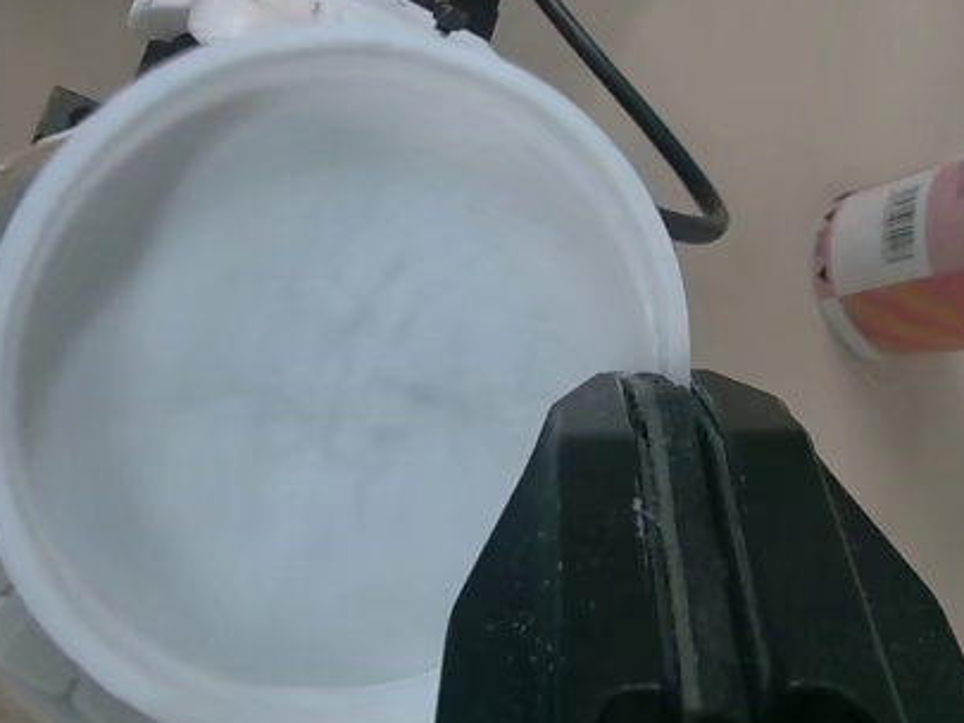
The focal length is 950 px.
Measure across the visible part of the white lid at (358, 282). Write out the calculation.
True size ≈ 7.2 cm
Opposite edges: (84, 667), (512, 67)
Apparent size = sqrt((512 - 84)^2 + (667 - 67)^2) = 737 px
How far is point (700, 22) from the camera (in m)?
0.33
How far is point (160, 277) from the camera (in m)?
0.10
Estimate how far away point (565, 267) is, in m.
0.11
